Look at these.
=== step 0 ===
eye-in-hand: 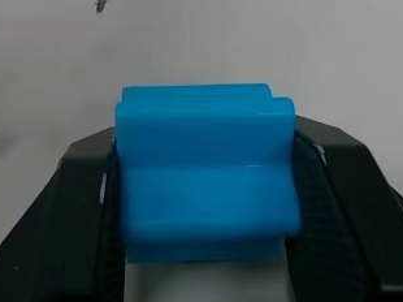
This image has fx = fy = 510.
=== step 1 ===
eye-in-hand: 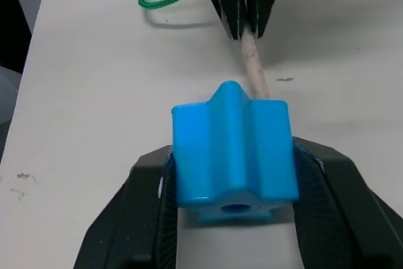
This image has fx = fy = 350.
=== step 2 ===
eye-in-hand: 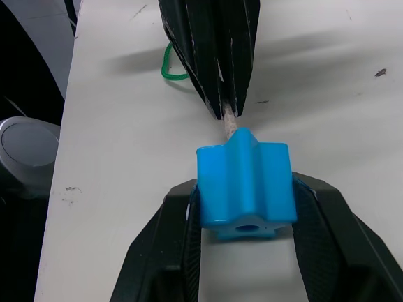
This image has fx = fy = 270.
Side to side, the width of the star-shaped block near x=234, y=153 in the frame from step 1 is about 3.0 centimeters.
